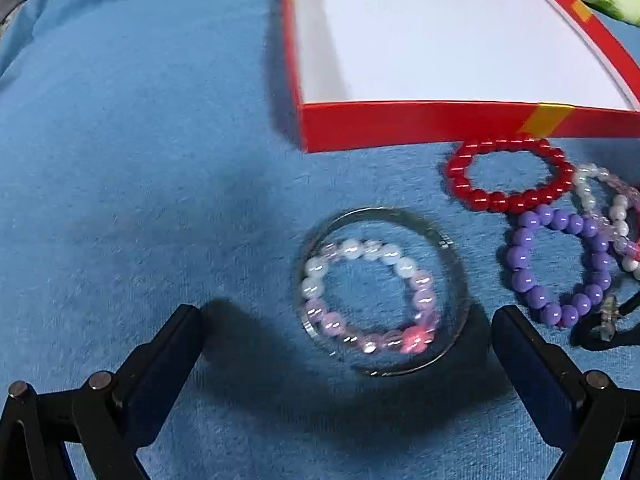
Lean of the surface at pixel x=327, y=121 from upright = 3 degrees
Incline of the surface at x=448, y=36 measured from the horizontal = 2 degrees
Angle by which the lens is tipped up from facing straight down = 25 degrees
